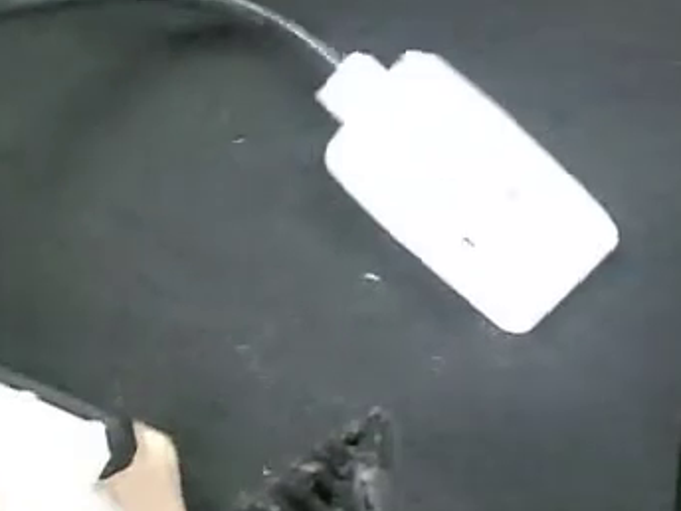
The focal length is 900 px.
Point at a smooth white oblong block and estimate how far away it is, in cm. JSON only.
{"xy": [470, 191], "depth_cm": 18.2}
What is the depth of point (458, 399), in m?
0.20
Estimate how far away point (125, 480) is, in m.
0.20
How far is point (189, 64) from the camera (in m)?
0.17
